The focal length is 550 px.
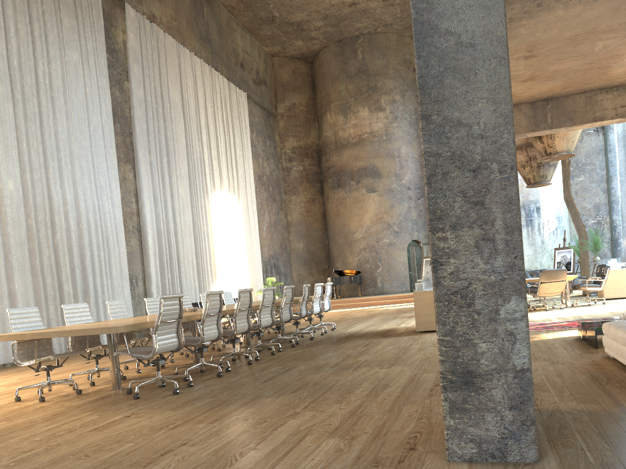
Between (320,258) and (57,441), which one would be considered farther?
(320,258)

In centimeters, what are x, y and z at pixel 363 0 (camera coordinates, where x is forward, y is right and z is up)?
(2223, 191, 875)

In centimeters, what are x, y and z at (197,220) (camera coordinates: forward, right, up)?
(1718, -354, 43)

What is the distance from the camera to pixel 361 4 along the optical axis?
22539mm

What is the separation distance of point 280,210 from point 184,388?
19416 millimetres

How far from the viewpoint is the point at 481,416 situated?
2.71 metres

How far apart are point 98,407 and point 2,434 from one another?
3.09ft

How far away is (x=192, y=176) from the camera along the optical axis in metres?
17.3

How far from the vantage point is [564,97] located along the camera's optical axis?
9.92 metres

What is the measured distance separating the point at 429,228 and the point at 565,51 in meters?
6.31

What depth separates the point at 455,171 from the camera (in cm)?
283

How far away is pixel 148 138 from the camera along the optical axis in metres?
15.3

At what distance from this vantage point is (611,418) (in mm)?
3269

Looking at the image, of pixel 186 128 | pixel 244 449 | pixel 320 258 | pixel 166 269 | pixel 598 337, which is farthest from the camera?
pixel 320 258

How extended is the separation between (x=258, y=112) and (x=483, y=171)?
21822 mm

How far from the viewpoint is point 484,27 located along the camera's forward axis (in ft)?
9.33

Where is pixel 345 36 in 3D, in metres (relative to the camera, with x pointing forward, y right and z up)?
(25.15, 1.42, 8.43)

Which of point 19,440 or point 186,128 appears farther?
point 186,128

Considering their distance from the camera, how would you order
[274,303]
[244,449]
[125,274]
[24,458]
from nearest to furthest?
1. [244,449]
2. [24,458]
3. [274,303]
4. [125,274]

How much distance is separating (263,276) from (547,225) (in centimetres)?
1174

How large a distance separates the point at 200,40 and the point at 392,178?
9663 mm

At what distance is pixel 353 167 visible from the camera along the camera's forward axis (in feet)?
81.6

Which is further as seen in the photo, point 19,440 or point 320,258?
point 320,258
